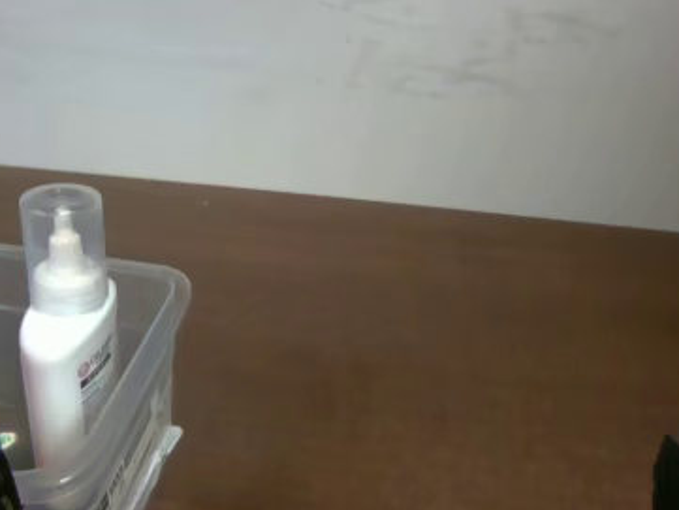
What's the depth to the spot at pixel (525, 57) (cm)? The depth is 55.0 cm.
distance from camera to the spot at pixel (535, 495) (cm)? Approximately 31.7 cm.
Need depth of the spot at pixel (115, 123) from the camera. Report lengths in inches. 23.0 in or so.
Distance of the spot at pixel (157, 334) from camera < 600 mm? Yes.
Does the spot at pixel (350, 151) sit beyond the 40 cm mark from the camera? Yes.
